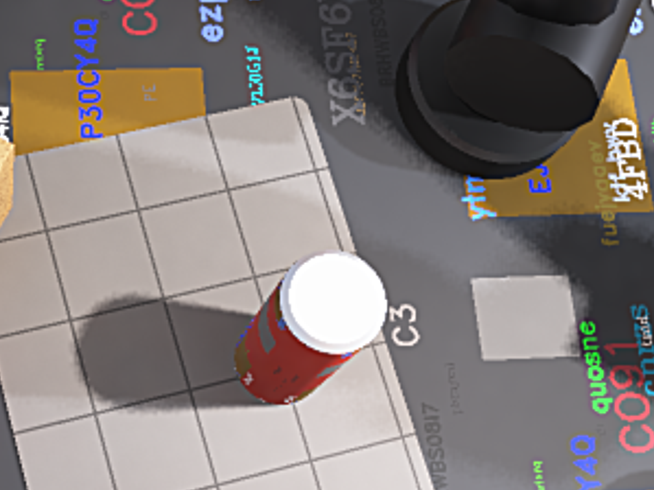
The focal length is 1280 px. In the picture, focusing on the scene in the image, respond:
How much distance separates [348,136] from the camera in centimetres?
81.6

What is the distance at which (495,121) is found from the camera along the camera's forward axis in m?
0.802

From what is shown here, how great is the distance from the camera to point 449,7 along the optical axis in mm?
822

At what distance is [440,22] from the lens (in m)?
0.817
